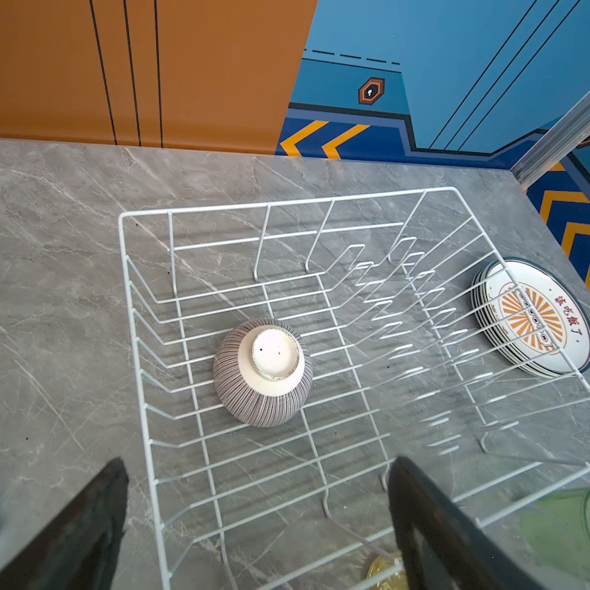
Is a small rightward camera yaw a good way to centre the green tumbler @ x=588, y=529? Yes
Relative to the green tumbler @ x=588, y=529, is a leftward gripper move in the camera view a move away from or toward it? Away from
